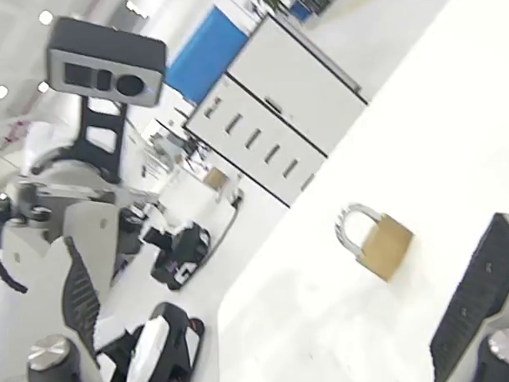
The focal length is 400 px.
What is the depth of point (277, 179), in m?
2.008
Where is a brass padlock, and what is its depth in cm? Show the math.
Position in the image: (377, 241)
Edges: (356, 259), (386, 214)
Apparent size = √((386 − 356)² + (259 − 214)²) = 54 px
True size ≈ 4.2 cm
Distance = focal length × true size / apparent size = 400 × 4.2 / 54 = 31.1 cm
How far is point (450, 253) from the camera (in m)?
0.271
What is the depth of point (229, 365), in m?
0.467
